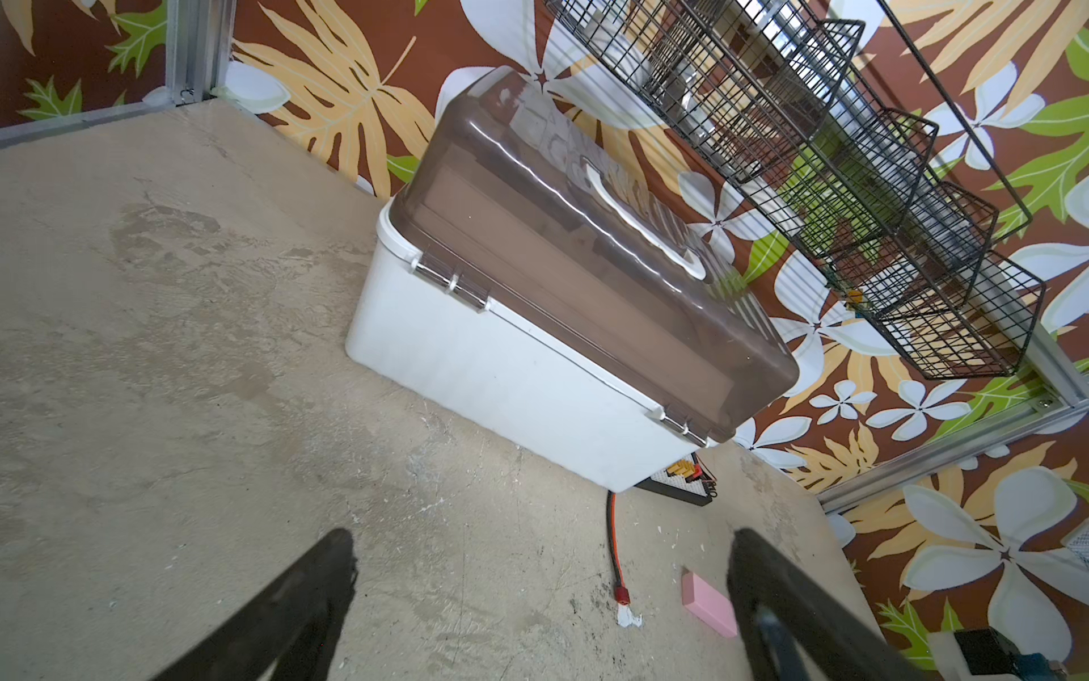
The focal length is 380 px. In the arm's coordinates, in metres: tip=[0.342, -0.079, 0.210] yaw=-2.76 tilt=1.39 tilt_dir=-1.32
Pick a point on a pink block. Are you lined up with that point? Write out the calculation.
Pink block: pixel (701, 599)
Spot straight below the gripper: below the image
Offset right in the image: about 0.328 m
Offset up in the image: about 0.095 m
Image right, in the arm's axes = (cos(yaw), sin(yaw)) = (cos(-2.76), sin(-2.76)) = (-0.928, -0.372)
Image up, in the arm's axes = (-sin(yaw), cos(yaw)) = (0.372, -0.928)
Move = offset right * image right + offset up * image up = 0.328 * (-0.928, -0.372) + 0.095 * (0.372, -0.928) = (-0.269, -0.210) m
Target = tip + move = (0.342, -0.079) + (-0.269, -0.210) = (0.073, -0.289) m
Distance to move = sqrt((-0.269)^2 + (-0.210)^2) = 0.341 m
Lined up (within 0.02 m)? 0.341 >= 0.02, so no
